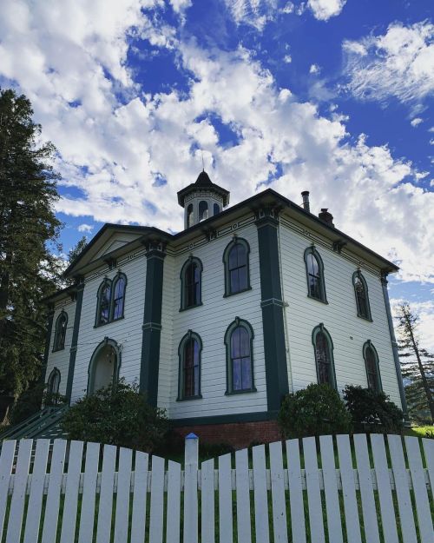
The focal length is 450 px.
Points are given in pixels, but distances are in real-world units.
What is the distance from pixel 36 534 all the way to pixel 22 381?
2266cm

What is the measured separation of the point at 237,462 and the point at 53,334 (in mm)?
23706

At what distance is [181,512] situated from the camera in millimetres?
6738

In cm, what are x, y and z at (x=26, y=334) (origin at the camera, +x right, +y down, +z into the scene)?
(-1107, 363, 2614)

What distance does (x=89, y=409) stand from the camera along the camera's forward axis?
13891 millimetres

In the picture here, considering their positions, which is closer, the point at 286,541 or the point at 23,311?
the point at 286,541

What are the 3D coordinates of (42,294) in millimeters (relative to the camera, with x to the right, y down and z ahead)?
(-10501, 1362, 27156)

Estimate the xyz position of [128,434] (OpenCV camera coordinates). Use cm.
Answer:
(-261, 483, 1333)

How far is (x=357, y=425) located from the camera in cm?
1513

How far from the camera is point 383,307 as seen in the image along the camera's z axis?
20812 millimetres

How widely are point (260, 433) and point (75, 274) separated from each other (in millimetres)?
13145

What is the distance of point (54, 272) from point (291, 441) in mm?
24525

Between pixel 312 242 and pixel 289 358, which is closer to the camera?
pixel 289 358

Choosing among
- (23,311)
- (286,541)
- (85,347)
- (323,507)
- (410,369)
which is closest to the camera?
(286,541)

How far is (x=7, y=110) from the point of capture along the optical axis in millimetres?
24812

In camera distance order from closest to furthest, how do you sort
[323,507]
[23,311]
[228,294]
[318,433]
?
[323,507] → [318,433] → [228,294] → [23,311]

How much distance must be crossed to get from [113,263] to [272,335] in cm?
948

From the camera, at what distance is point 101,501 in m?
4.09

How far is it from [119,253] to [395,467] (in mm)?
17064

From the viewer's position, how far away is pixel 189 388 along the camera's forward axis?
16438 mm

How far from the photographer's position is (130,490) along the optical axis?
417 cm

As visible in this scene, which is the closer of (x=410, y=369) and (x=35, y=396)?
(x=35, y=396)

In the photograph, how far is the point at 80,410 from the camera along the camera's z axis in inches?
545
